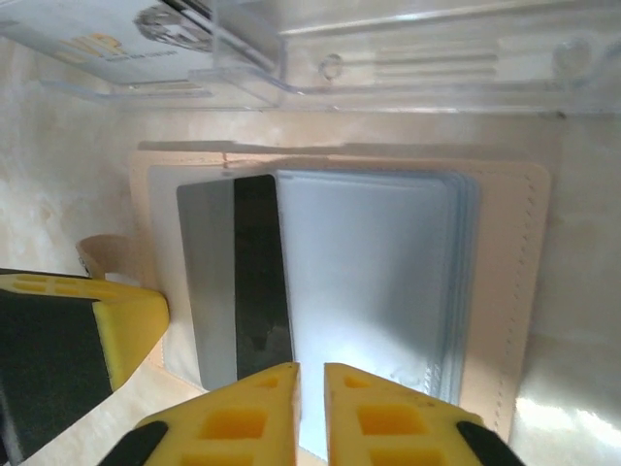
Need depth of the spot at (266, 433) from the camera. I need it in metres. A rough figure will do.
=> 0.06 metres
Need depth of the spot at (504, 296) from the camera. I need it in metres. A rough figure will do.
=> 0.10 metres
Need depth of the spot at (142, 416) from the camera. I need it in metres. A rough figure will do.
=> 0.21 metres
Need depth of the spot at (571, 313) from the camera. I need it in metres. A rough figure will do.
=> 0.09 metres
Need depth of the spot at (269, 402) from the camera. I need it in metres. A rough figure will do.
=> 0.07 metres
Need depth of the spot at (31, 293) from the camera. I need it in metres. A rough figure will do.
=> 0.13 metres
